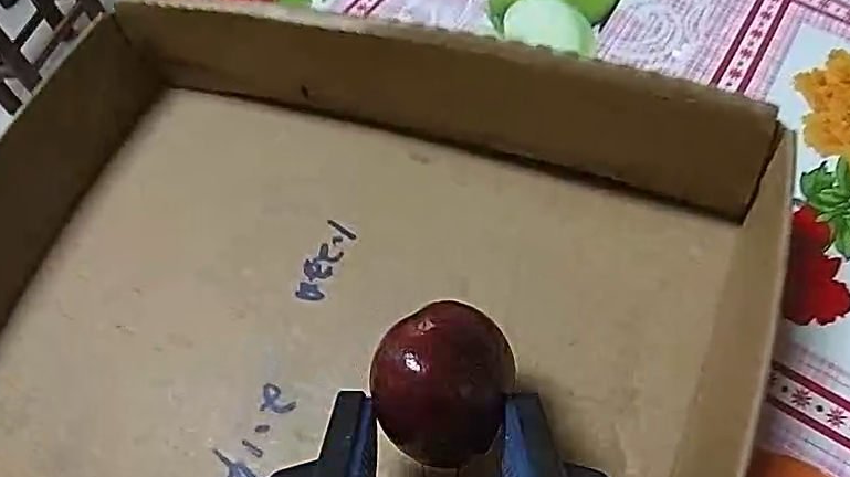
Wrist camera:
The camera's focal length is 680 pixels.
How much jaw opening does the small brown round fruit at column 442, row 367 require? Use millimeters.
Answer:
24
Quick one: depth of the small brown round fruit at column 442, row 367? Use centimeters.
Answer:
11.3
